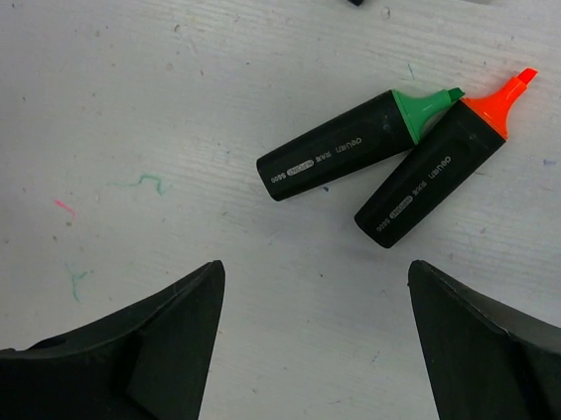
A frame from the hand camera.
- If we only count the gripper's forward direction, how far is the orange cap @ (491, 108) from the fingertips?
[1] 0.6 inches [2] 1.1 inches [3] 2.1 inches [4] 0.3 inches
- 3
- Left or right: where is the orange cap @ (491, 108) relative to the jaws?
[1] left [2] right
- 2
